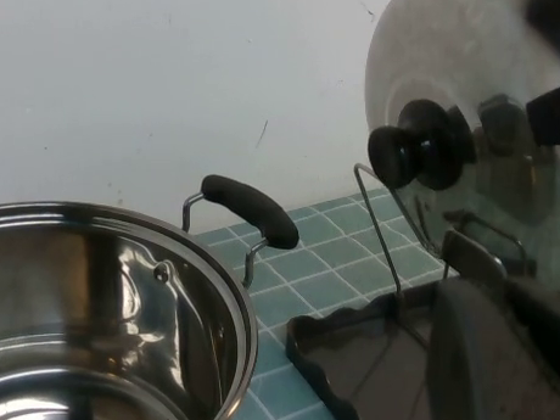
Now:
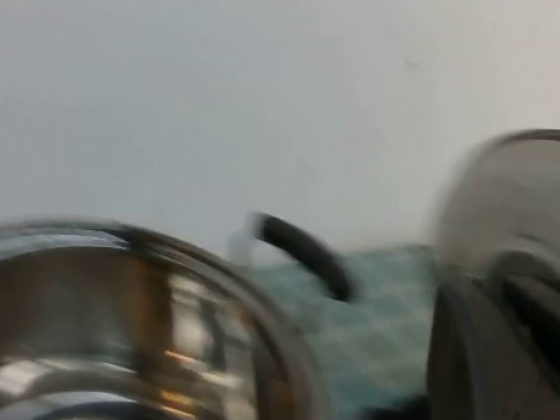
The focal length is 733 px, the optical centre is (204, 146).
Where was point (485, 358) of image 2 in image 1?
on the gripper
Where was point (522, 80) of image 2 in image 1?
hidden
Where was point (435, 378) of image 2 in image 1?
on the gripper
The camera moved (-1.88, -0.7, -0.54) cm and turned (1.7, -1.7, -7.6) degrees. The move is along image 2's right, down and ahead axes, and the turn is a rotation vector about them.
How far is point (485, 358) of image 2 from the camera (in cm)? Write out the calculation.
Match in image 1: it moves with the camera, so can't triangulate
Depth by eye ≈ 8.6 cm
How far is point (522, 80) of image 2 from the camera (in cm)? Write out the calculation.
Match in image 1: hidden, so can't triangulate
Depth by eye ≈ 76.8 cm
